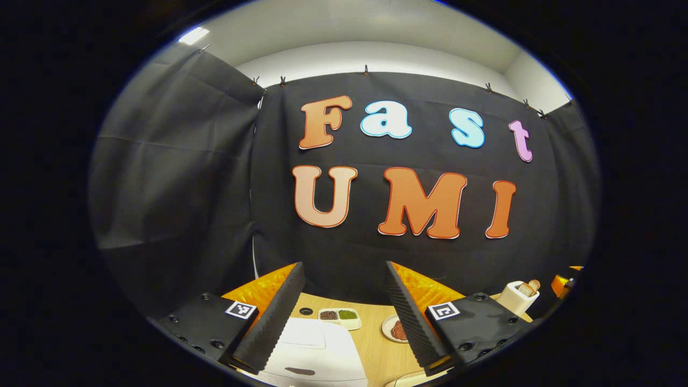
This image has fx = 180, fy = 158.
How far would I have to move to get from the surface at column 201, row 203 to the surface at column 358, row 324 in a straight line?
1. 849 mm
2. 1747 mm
1.

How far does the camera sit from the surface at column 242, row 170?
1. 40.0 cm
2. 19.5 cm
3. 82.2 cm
3.

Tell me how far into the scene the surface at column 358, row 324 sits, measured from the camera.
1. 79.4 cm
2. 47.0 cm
2.

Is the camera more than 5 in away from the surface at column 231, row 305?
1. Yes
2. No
2.

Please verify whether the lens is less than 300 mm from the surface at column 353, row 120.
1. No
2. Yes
1.

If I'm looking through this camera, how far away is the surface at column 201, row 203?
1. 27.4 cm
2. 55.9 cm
2.

